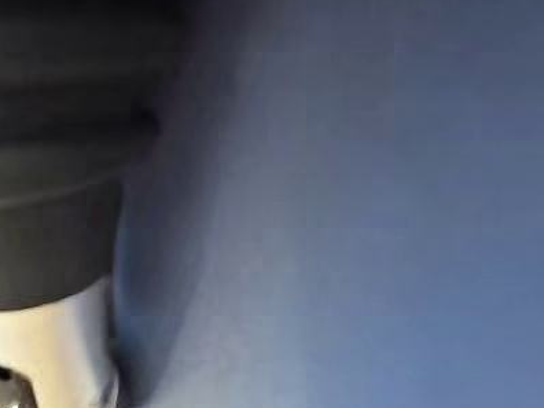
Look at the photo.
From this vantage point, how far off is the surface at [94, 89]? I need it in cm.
6.8 cm

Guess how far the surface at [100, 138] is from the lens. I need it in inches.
2.7 in

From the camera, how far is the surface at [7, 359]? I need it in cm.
9.6 cm

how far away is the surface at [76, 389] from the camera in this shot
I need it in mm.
102 mm

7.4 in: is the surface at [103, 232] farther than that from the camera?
Nope

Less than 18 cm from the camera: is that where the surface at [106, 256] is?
Yep

